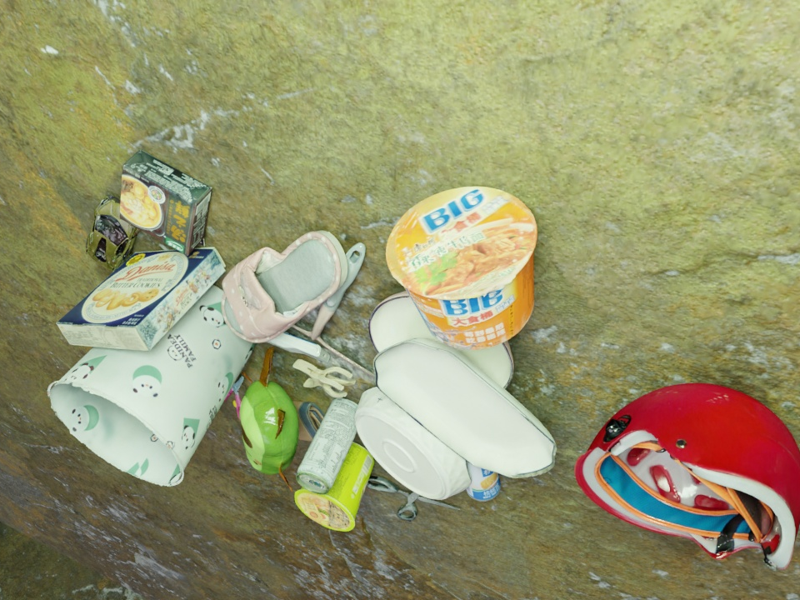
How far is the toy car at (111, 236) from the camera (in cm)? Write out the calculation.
Edge pixels: (117, 198), (99, 261)
Real size across the line of sight ≈ 9.8 cm
Size in pixels = sqrt((117 - 99)^2 + (261 - 198)^2) = 66 px
Focal length ≈ 760 px
Distance from the camera = focal length * real size / size in pixels = 760 * 9.8 / 66 = 112.8 cm
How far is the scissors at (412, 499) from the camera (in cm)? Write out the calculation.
Edge pixels: (372, 475), (460, 509)
Real size across the line of sight ≈ 16.5 cm
Size in pixels = sqrt((460 - 372)^2 + (509 - 475)^2) = 94 px
Distance from the camera = focal length * real size / size in pixels = 760 * 16.5 / 94 = 133.4 cm
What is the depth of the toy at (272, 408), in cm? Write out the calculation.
Edge pixels: (263, 359), (287, 485)
Real size across the line of sight ≈ 20.0 cm
Size in pixels = sqrt((287 - 263)^2 + (485 - 359)^2) = 128 px
Distance from the camera = focal length * real size / size in pixels = 760 * 20.0 / 128 = 118.8 cm
